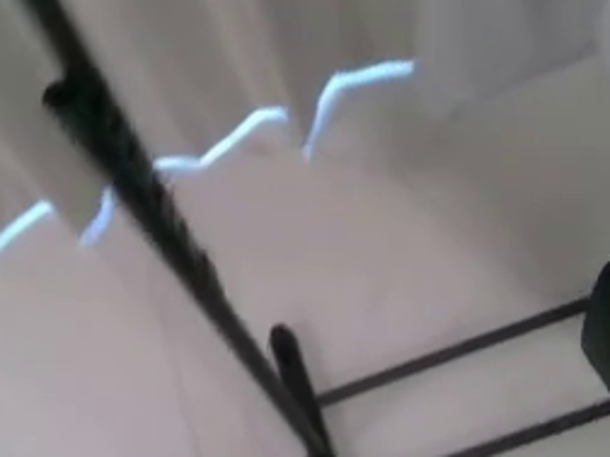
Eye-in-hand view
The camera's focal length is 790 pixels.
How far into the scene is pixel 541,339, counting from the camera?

Pixel 541,339 lies at roughly 42.6 in from the camera.

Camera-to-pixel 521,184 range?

Seen from the camera, pixel 521,184 lies at a depth of 48.1 in.

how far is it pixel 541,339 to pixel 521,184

Pixel 521,184 lies at a distance from pixel 541,339 of about 10.0 in.

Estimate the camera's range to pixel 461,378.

Relative to the camera, pixel 461,378 sits at a depth of 42.3 in.

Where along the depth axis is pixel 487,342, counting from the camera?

The camera's distance to pixel 487,342 comes out to 43.1 in.

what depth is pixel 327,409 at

In camera coordinates, pixel 327,409 has a depth of 42.8 in.

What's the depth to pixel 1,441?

In camera coordinates, pixel 1,441 has a depth of 45.8 in.

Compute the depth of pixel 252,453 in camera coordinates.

The camera's distance to pixel 252,453 comes out to 42.3 in.

